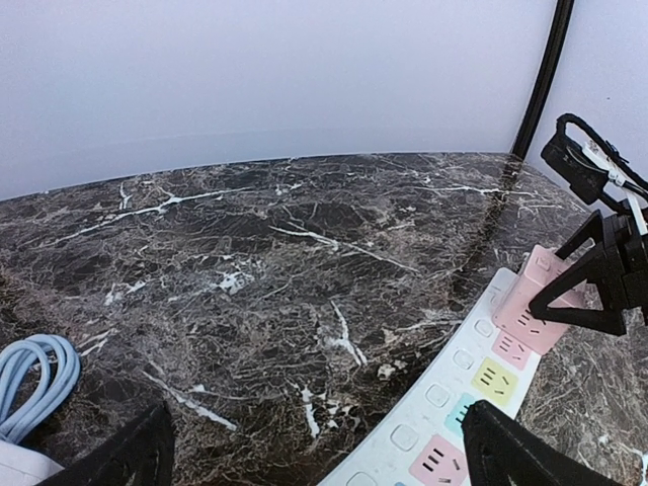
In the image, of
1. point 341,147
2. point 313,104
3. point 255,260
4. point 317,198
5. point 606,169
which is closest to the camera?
point 606,169

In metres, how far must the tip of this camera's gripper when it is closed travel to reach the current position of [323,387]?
0.160

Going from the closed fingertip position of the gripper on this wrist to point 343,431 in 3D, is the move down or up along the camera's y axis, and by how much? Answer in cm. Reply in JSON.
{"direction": "down", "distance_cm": 7.6}

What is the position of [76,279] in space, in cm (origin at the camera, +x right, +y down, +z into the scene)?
(-23.8, 3.5, 28.8)

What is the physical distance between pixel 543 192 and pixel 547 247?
0.711ft

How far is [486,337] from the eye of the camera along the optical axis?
10.06 inches

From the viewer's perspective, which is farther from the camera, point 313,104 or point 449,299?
point 313,104

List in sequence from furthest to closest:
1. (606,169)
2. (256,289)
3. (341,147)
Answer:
(341,147), (256,289), (606,169)

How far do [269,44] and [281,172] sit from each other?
192mm

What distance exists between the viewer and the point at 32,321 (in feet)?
0.789

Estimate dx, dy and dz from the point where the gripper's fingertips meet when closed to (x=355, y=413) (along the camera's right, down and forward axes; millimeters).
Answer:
(26, 68, 137)

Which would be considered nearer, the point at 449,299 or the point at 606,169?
the point at 606,169

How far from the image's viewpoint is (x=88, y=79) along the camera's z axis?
1.200ft

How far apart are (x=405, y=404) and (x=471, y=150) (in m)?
0.676

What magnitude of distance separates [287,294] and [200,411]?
133mm

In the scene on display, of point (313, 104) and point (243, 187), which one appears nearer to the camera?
point (243, 187)

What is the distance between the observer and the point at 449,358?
0.780 feet

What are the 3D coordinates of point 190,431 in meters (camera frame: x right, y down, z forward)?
(-0.085, 0.127, 0.202)

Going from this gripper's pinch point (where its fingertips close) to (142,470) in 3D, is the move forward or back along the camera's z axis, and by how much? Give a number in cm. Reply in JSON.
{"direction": "back", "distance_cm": 2.3}

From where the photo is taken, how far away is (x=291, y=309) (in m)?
0.300

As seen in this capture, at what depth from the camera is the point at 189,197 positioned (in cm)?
41.6

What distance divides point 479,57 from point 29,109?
30.87 inches

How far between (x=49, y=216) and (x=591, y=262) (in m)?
0.559

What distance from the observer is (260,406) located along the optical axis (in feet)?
0.740

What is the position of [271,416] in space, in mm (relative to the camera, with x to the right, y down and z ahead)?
(-30, 120, 221)

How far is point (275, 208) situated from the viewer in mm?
419

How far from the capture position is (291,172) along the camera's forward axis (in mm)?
496
